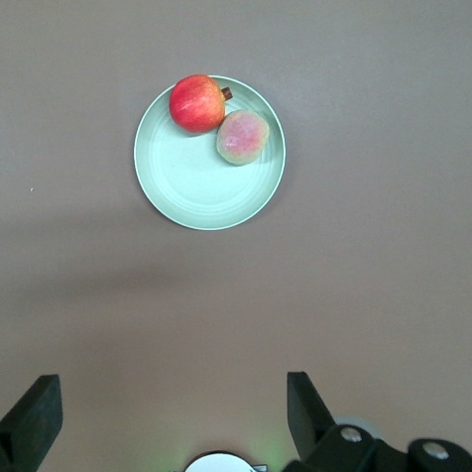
How far off is the green plate from whoever took this picture, in centimetres? Roughly is fine. Format: JSON
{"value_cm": 60}
the depth at the fruit at column 195, row 101, in centimetres? Roughly is fine. Format: JSON
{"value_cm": 51}
the fruit at column 195, row 101, width
Measure in centimetres. Roughly is fine. Format: JSON
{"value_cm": 8}
